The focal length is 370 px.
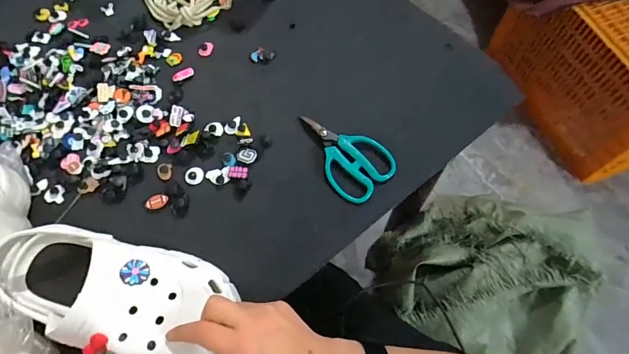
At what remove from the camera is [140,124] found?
533mm

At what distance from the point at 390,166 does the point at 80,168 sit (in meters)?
0.42

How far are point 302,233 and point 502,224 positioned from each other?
0.56 m

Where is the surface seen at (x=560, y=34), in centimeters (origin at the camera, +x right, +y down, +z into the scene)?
(78.2, -45.3, 118.3)

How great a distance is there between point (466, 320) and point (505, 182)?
0.62 metres

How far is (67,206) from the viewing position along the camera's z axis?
1.631ft

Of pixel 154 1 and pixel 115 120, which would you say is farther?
pixel 154 1

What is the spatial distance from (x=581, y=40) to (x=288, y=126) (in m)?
1.10

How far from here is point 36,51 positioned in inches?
24.34

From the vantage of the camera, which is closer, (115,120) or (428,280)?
(115,120)

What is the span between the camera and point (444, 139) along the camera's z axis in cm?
47.4

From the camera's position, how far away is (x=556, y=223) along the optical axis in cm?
78.5

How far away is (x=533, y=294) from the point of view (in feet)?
2.67

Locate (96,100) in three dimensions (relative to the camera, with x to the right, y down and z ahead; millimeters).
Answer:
(-321, -112, 547)

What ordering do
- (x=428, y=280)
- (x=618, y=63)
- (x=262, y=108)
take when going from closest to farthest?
(x=262, y=108) < (x=428, y=280) < (x=618, y=63)

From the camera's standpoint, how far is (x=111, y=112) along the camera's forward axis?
53.7 centimetres

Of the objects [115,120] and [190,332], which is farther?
[115,120]

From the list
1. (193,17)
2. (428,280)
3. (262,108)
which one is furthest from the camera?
(428,280)

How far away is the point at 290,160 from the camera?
1.609 feet

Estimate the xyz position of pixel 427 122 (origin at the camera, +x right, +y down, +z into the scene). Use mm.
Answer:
(151, -73, 496)

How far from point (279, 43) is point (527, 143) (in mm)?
1110

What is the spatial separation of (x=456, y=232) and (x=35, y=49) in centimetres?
90.2

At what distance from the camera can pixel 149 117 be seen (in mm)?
538
